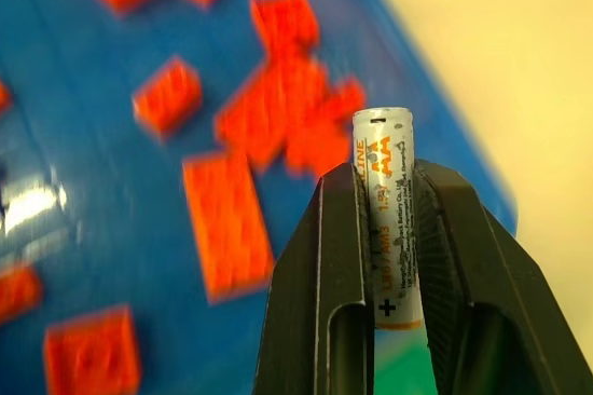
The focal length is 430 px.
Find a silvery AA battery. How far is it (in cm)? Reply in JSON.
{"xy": [387, 209], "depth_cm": 9.0}
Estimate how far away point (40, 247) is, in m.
0.177
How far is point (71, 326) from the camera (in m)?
0.166
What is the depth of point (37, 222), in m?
0.181
